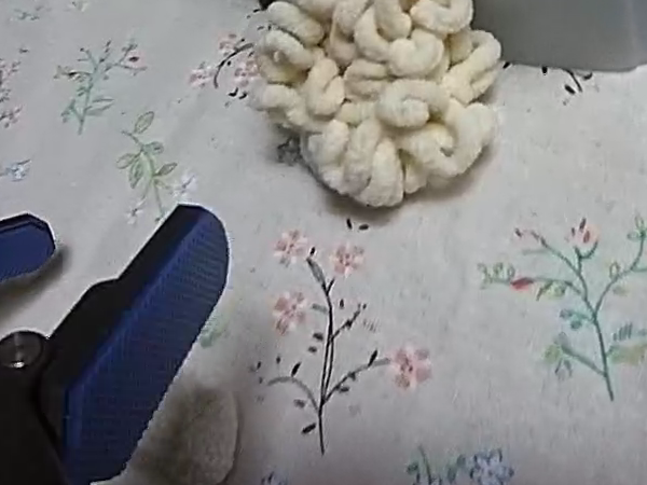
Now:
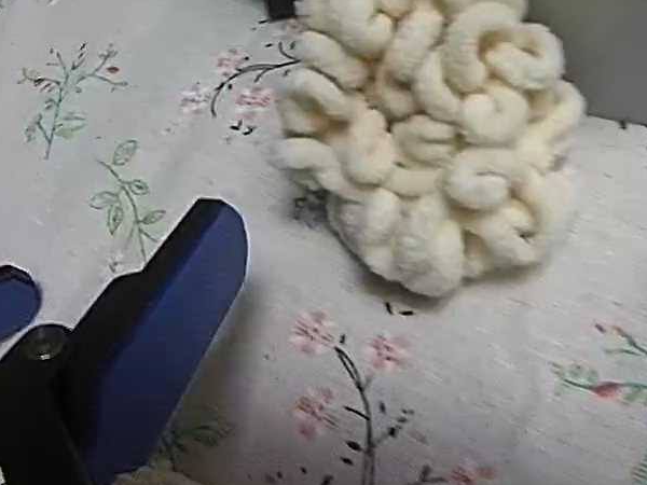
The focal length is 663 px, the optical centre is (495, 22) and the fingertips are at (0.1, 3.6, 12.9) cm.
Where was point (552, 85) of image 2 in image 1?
[466, 31]
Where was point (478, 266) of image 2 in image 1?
[414, 181]
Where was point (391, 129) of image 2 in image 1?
[342, 73]
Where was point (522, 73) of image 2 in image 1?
[435, 19]
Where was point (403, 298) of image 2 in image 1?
[358, 213]
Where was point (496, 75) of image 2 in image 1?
[417, 24]
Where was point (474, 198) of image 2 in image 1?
[399, 117]
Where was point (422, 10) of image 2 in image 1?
out of view
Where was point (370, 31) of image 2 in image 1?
out of view
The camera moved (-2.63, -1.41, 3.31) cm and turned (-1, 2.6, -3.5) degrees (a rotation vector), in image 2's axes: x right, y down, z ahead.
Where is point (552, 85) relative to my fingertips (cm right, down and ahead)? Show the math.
Same point in image 1: (466, 31)
Lens distortion: small
With the camera's turn undone = (466, 31) rotated by (1, -2.6, 3.5) degrees = (436, 17)
Disparity in x = 436 - 552 = -116 px
Pixels from centre = 436 - 495 = -59 px
Depth = (focal length * move right - pixels from centre * move ahead) / disparity = (663 * (-2.63) - (-59) * 3.31) / (-116) = (-1743.69 - (-195.29)) / (-116) = -1548.4 / (-116) = 13.3 cm
Right of the camera = (x - centre x) * depth / focal length = (552 - 495) * 13.3 / 663 = 1.1 cm
Down from the camera = (y - centre y) * depth / focal length = (85 - 22) * 13.3 / 663 = 1.3 cm
Offset = (right, down, depth) - fingertips = (1.1, 1.3, 13.3) - (0.1, 3.6, 12.9) = (1.0, -2.3, 0.4) cm
Would closing now pinch that exact spot? no
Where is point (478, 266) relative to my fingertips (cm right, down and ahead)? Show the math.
Same point in image 1: (414, 181)
Lens distortion: small
With the camera's turn undone = (414, 181) rotated by (1, -2.6, 3.5) degrees = (374, 164)
Disparity in x = 374 - 478 = -104 px
Pixels from centre = 374 - 495 = -121 px
Depth = (focal length * move right - pixels from centre * move ahead) / disparity = (663 * (-2.63) - (-121) * 3.31) / (-104) = (-1743.69 - (-400.51)) / (-104) = -1343.18 / (-104) = 12.9 cm
Right of the camera ~ -0.4 cm
Down from the camera ~ 5.0 cm
Offset = (right, down, depth) - fingertips = (-0.4, 5.0, 12.9) - (0.1, 3.6, 12.9) = (-0.5, 1.4, 0.0) cm
Would closing now pinch that exact spot? maybe
